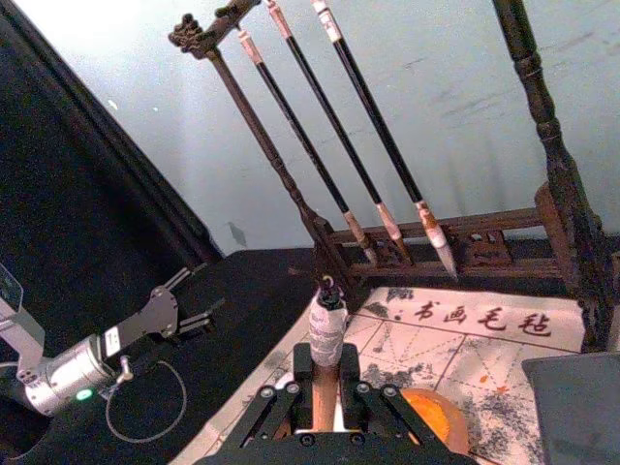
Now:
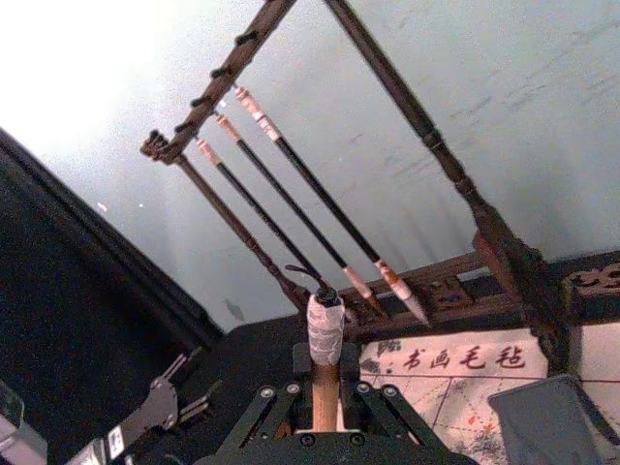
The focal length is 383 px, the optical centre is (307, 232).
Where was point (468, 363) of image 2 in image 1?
[486, 323]
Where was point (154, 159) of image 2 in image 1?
[183, 50]
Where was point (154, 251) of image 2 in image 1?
[162, 160]
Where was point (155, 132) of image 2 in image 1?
[189, 16]
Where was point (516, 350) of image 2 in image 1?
[543, 318]
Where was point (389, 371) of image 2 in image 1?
[398, 318]
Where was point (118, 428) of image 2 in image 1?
[115, 329]
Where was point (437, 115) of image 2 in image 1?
hidden
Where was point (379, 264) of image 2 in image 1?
[419, 206]
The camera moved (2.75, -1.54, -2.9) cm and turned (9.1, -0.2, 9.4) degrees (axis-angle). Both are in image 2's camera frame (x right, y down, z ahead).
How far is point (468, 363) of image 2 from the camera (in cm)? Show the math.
In image 1: (486, 323)
Lens distortion: small
Corrected for the turn = (486, 323) rotated by (-9.1, 0.2, -9.4) degrees = (514, 357)
Disparity in x = 514 - 468 = 46 px
Pixels from centre = 514 - 307 = 207 px
Depth = (focal length · move right - pixels from centre · move ahead) / disparity = (383 · 2.75 - 207 · (-2.9)) / 46 = (1053.25 - (-600.3)) / 46 = 1653.55 / 46 = 35.9 cm
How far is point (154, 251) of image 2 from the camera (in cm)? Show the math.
In image 1: (162, 160)
Lens distortion: small
Corrected for the turn = (162, 160) rotated by (-9.1, 0.2, -9.4) degrees = (161, 246)
Disparity in x = 161 - 154 = 7 px, too small to triangulate
Depth ≈ 93.6 cm
